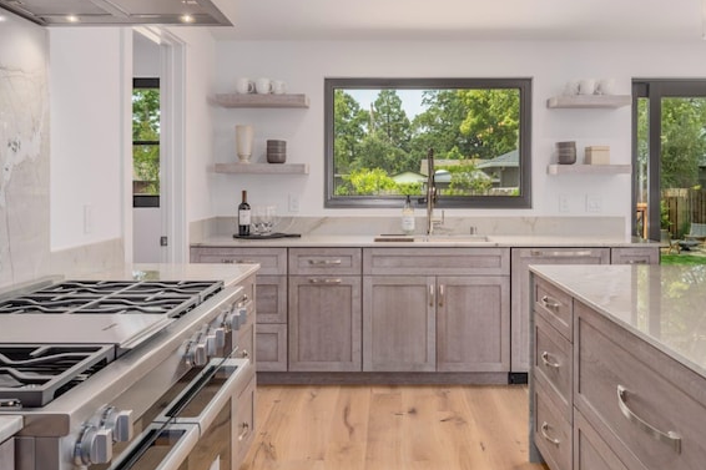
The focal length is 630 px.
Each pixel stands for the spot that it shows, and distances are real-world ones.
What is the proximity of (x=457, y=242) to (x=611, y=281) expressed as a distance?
1.77 metres

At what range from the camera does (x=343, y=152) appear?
454 cm

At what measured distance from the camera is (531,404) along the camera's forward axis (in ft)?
8.72

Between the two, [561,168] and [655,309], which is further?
[561,168]

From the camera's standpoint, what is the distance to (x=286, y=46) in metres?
4.45

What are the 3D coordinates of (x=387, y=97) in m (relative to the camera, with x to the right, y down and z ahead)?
(0.25, -1.00, 4.53)

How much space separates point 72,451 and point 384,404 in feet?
9.01

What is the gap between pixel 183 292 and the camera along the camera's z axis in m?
1.88

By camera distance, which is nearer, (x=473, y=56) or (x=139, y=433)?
(x=139, y=433)

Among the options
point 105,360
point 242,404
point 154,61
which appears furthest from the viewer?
point 154,61

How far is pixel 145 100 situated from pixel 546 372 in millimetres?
4056

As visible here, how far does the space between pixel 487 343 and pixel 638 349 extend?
7.88 feet

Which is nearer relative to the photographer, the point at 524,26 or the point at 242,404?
the point at 242,404

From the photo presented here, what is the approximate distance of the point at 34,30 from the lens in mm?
2025

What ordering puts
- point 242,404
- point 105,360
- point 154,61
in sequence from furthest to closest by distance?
1. point 154,61
2. point 242,404
3. point 105,360

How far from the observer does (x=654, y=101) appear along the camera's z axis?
14.4 ft

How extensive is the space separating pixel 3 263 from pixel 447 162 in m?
3.22

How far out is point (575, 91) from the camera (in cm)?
426

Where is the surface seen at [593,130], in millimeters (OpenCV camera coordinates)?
(1707, -745, 4396)

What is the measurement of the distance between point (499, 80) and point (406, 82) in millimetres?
668

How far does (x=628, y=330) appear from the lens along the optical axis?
154 cm

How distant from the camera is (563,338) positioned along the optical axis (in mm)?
2181

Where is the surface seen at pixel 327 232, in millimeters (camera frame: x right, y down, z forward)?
(-182, -18, 4491)
